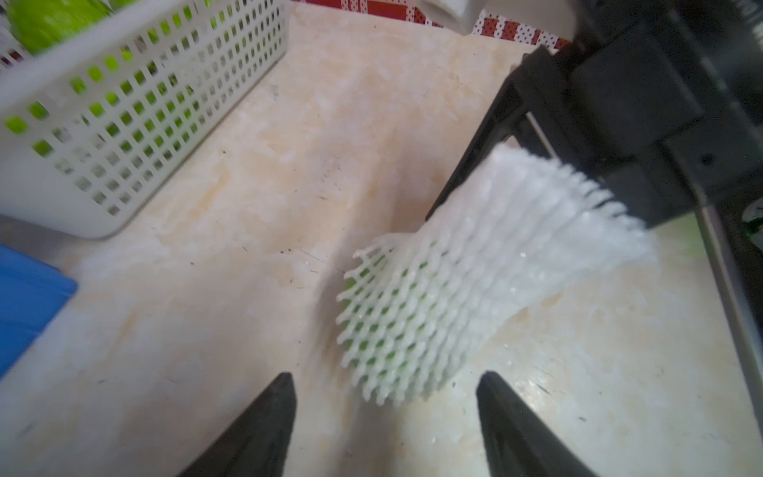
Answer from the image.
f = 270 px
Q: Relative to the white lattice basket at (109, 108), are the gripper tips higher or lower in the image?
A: lower
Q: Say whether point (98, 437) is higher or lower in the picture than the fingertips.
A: lower
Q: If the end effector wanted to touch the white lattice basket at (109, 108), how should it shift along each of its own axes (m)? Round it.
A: left: 0.16 m, up: 0.08 m, forward: 0.11 m
